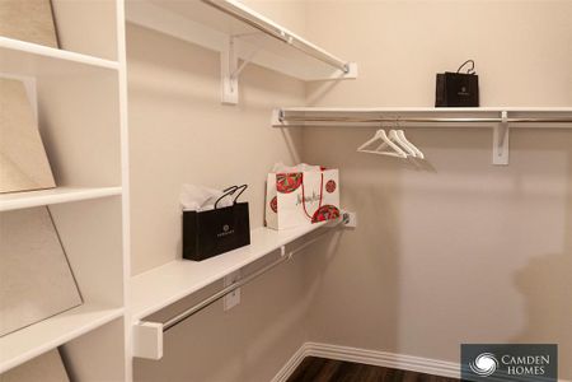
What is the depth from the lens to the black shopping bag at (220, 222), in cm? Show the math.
Edge pixels: (246, 184), (183, 258)
Real span across the line of sight ≈ 33.1 cm
Span in the image = sqrt((246 - 183)^2 + (258 - 184)^2) = 97 px
Focal length ≈ 500 px
Depth = focal length * real span / span in the image = 500 * 33.1 / 97 = 170.6 cm
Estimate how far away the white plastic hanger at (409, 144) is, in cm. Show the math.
Edge pixels: (397, 130), (423, 159)
Real span across the line of sight ≈ 17.7 cm
Span in the image = sqrt((423 - 397)^2 + (159 - 130)^2) = 39 px
Depth = focal length * real span / span in the image = 500 * 17.7 / 39 = 226.9 cm
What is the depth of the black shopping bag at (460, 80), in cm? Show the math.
Edge pixels: (468, 59), (468, 107)
Real span across the line of sight ≈ 23.3 cm
Span in the image = 107 - 59 = 48 px
Depth = focal length * real span / span in the image = 500 * 23.3 / 48 = 242.7 cm
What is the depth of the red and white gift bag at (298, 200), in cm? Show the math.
Edge pixels: (265, 197), (340, 198)
Real span across the line of sight ≈ 34.2 cm
Span in the image = sqrt((340 - 265)^2 + (198 - 197)^2) = 75 px
Depth = focal length * real span / span in the image = 500 * 34.2 / 75 = 228.0 cm
